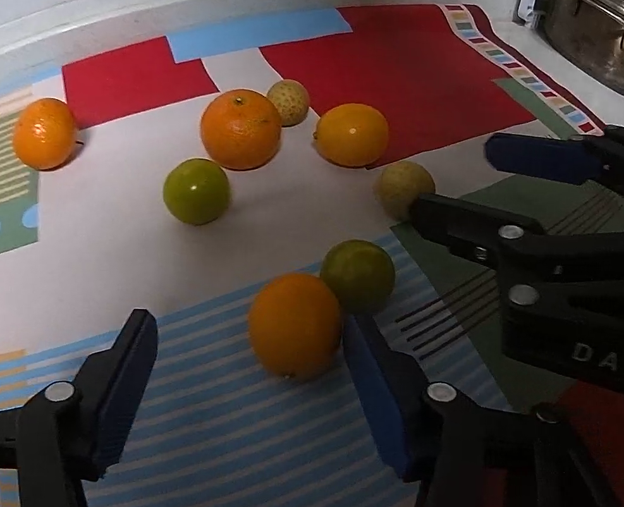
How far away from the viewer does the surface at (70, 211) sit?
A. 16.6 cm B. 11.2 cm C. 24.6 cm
A. 16.6 cm

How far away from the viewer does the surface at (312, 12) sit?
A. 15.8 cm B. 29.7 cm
B. 29.7 cm

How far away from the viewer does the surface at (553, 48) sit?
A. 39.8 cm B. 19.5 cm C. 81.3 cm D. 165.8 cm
A. 39.8 cm

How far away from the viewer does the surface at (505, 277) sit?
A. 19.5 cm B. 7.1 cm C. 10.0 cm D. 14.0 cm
C. 10.0 cm

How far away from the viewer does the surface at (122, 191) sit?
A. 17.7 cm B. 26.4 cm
A. 17.7 cm

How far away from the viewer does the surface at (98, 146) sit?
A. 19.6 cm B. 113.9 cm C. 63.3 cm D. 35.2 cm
A. 19.6 cm

